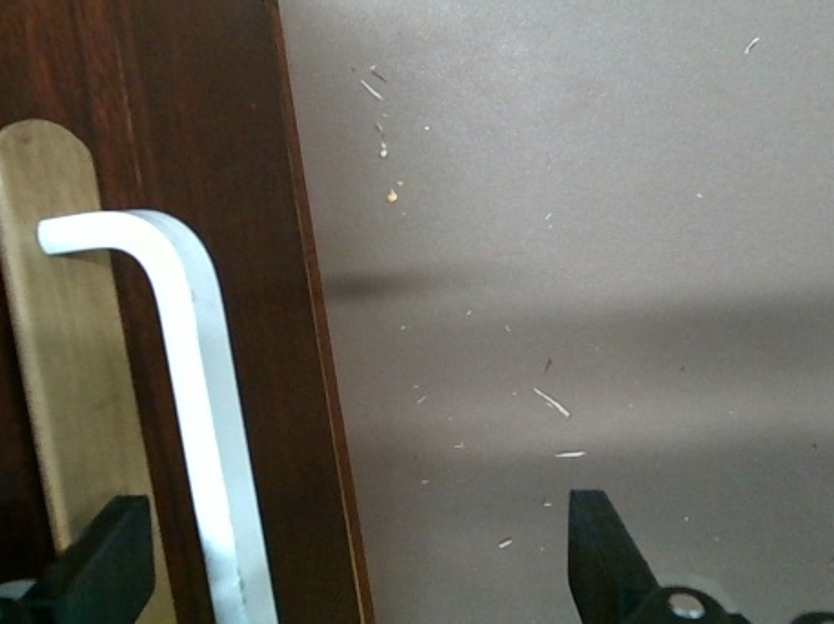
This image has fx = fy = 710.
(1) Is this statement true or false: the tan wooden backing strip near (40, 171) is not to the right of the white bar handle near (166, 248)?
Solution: true
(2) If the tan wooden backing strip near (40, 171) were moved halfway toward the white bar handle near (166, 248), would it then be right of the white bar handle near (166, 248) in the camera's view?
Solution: no
